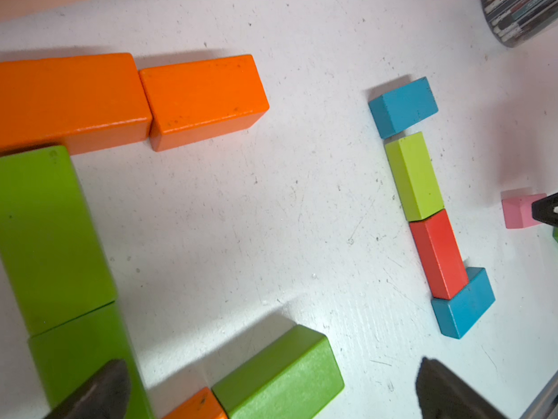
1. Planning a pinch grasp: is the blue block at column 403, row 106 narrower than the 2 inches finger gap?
yes
